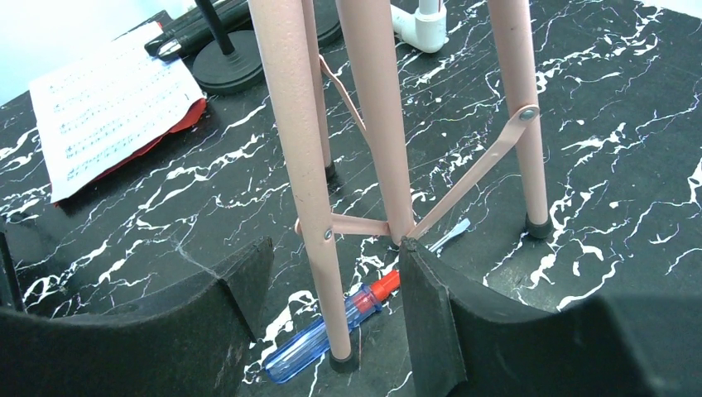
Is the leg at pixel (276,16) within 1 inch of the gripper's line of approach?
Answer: No.
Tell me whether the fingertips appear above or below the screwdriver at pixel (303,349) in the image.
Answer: Above.
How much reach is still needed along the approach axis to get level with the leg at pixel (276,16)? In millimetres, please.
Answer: 48 millimetres.
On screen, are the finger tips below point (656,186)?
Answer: Yes.
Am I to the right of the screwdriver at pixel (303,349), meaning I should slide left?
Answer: Yes.
